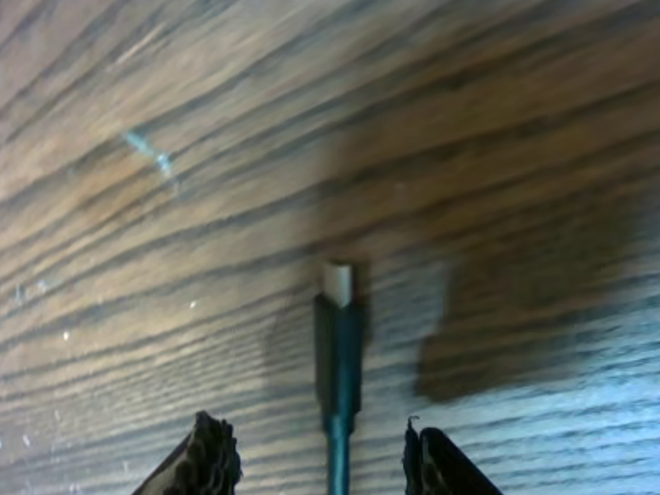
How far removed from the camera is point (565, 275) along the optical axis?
3.43 inches

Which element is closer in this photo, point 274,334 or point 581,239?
point 581,239

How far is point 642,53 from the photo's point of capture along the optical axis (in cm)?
7.3

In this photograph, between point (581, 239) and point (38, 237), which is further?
point (38, 237)

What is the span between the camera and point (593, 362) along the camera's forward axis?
91mm

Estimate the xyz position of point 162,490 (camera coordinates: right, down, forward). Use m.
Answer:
(-0.021, 0.031, 0.067)

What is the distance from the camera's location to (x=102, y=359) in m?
0.13

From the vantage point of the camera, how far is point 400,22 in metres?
0.08

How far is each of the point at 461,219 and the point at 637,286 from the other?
0.03 meters

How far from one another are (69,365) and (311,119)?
0.09 m

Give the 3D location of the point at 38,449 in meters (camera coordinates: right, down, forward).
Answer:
(-0.086, 0.060, 0.156)

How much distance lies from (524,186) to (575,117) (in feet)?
0.04

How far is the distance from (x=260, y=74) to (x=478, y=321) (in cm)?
5.8

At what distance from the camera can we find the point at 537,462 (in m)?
0.10

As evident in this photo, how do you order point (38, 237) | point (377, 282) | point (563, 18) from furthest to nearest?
point (38, 237) > point (377, 282) > point (563, 18)

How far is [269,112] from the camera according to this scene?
0.09 meters

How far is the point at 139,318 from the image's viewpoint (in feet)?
0.40

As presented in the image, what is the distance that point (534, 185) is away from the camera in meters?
0.08

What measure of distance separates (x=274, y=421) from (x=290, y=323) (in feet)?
0.09

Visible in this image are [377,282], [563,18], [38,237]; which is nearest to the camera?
[563,18]

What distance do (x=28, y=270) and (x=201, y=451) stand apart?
0.08 m

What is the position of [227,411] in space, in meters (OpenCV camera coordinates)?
(-0.024, 0.038, 0.124)

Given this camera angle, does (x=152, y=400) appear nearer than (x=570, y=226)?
No
